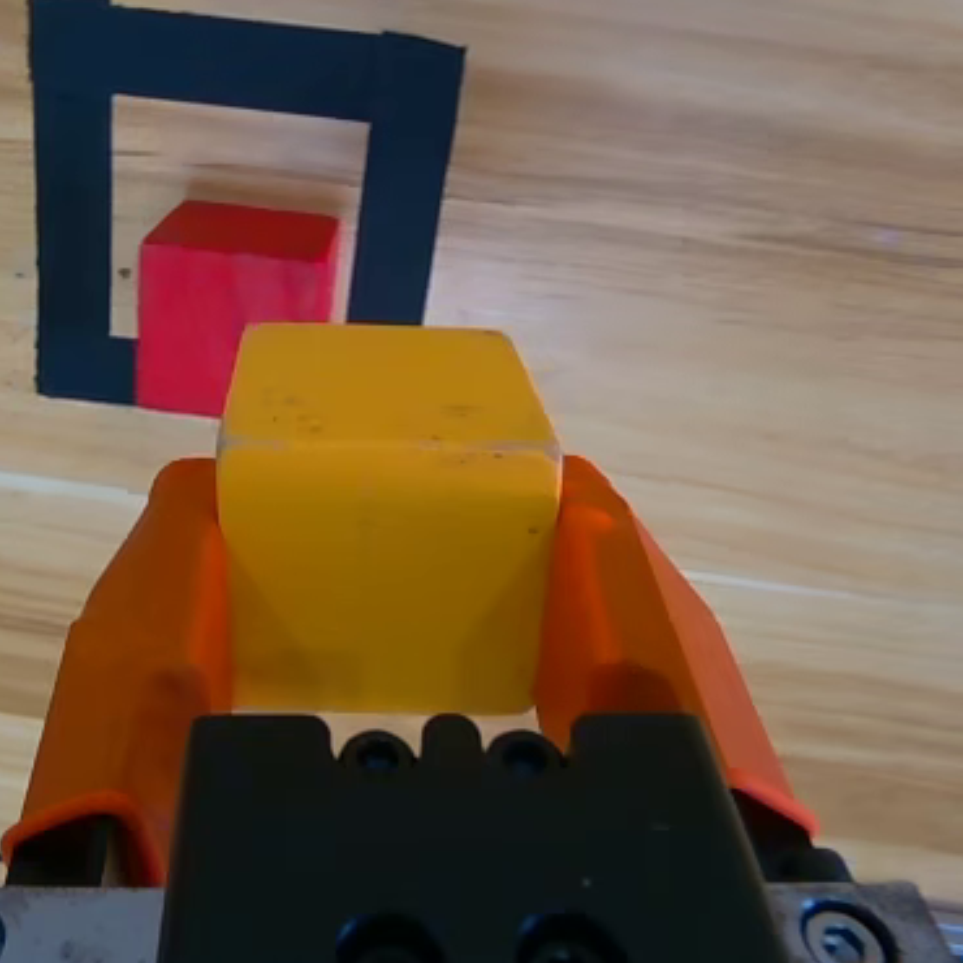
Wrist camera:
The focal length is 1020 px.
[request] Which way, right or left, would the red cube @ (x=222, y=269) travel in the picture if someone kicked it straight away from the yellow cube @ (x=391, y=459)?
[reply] Left
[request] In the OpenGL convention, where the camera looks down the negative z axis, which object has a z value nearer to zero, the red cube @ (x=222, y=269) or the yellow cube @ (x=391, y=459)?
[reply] The yellow cube
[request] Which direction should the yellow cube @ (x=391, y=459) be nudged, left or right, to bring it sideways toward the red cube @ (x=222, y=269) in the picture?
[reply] Left
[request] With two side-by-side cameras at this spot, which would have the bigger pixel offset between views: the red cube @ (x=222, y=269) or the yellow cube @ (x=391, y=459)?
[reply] The yellow cube
